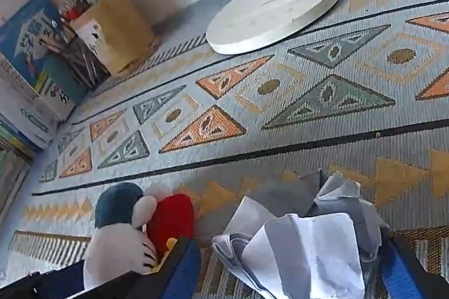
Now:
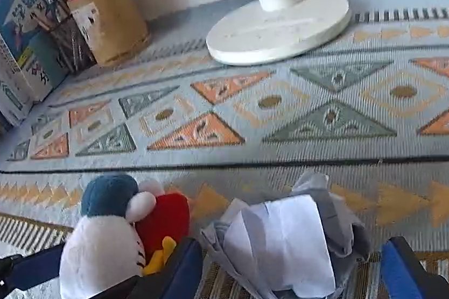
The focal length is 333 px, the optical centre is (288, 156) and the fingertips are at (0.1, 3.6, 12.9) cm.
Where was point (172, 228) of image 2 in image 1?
[179, 229]
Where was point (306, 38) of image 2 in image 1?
[300, 16]
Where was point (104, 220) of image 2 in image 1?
[111, 229]
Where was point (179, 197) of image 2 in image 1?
[183, 197]
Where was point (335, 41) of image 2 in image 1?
[331, 13]
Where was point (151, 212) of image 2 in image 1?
[152, 215]
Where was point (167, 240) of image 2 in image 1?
[171, 241]
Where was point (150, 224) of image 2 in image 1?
[157, 227]
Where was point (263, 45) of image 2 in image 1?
[260, 31]
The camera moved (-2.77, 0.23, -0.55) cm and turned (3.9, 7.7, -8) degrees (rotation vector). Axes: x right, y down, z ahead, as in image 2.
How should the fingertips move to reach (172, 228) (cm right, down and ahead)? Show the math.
Same point in image 1: (179, 229)
Lens distortion: small
Without the rotation = (179, 229) rotated by (-3.9, -7.7, 8) degrees = (113, 238)
Disparity in x = 113 − 172 = -59 px
Pixels from centre = 113 − 288 = -175 px
Depth = (focal length × move right − pixels from centre × move ahead) ÷ disparity = (333 × (-2.77) − (-175) × (-0.55)) ÷ (-59) = (-922.41 − 96.25) ÷ (-59) = -1018.66 ÷ (-59) = 17.3 cm
Right of the camera ≈ -6.4 cm
Down from the camera ≈ 4.0 cm
From the fingertips = (right, down, depth) − fingertips = (-6.4, 4.0, 17.3) − (0.1, 3.6, 12.9) = (-6.5, 0.4, 4.4) cm
Would closing now pinch that exact spot? no
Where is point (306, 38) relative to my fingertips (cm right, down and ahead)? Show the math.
Same point in image 1: (300, 16)
Lens distortion: small
Without the rotation = (300, 16) rotated by (-3.9, -7.7, 8) degrees = (273, 42)
Disparity in x = 273 − 306 = -33 px
Pixels from centre = 273 − 288 = -15 px
Depth = (focal length × move right − pixels from centre × move ahead) ÷ disparity = (333 × (-2.77) − (-15) × (-0.55)) ÷ (-33) = (-922.41 − 8.25) ÷ (-33) = -930.66 ÷ (-33) = 28.2 cm
Right of the camera ≈ 1.6 cm
Down from the camera ≈ -10.5 cm
From the fingertips = (right, down, depth) − fingertips = (1.6, -10.5, 28.2) − (0.1, 3.6, 12.9) = (1.5, -14.1, 15.3) cm
Would closing now pinch that exact spot? no
